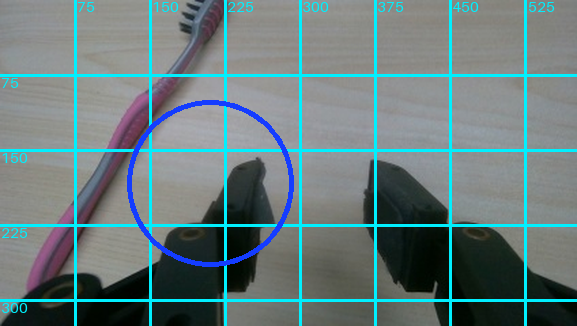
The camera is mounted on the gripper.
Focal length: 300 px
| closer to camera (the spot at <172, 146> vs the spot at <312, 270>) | spot at <312, 270> |
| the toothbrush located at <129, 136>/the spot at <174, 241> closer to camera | spot at <174, 241> |
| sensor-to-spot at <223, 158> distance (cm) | 14.7 |
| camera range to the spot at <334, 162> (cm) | 13.6 |
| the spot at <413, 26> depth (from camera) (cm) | 13.9 |
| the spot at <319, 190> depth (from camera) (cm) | 13.6 |
